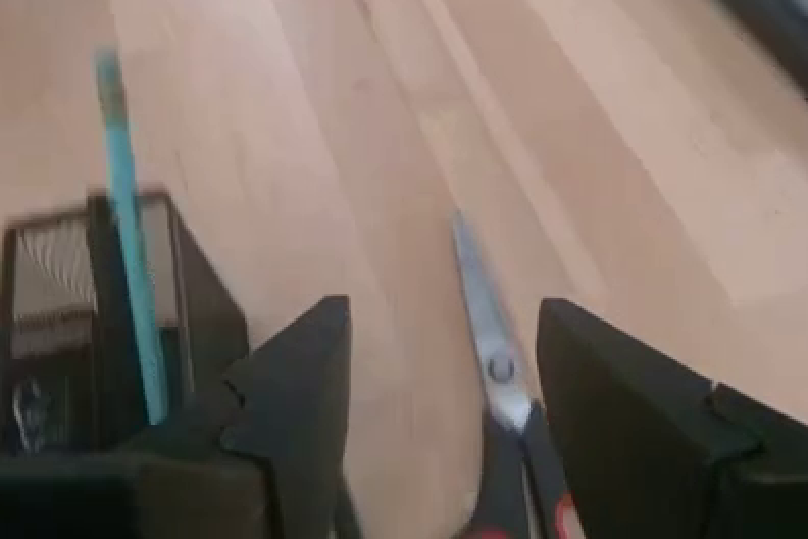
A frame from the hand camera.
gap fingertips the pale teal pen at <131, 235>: 0.12 m
